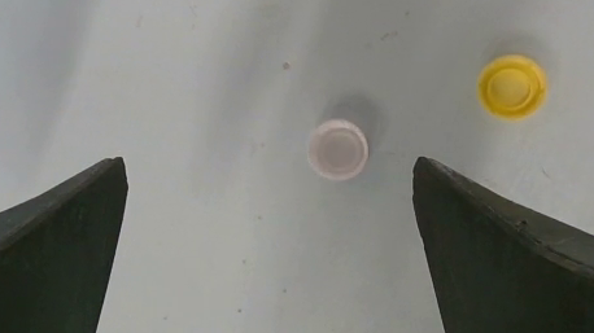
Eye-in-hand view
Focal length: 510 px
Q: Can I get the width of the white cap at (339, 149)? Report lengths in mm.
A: It measures about 32 mm.
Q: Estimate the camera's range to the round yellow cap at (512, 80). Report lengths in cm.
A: Looks like 24 cm.
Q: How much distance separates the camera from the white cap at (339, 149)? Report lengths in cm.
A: Estimated at 27 cm.
